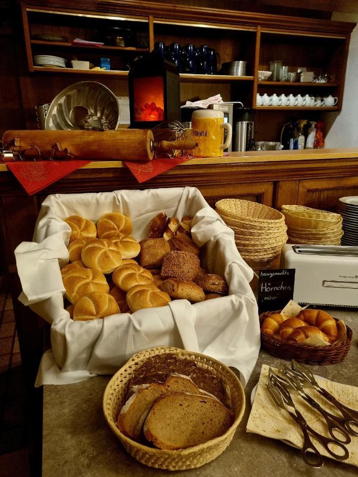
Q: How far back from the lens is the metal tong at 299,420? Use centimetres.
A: about 74.2 centimetres
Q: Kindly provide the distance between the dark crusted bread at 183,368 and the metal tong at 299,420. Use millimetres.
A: about 207 millimetres
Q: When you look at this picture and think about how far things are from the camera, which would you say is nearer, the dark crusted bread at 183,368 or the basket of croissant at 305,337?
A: the dark crusted bread
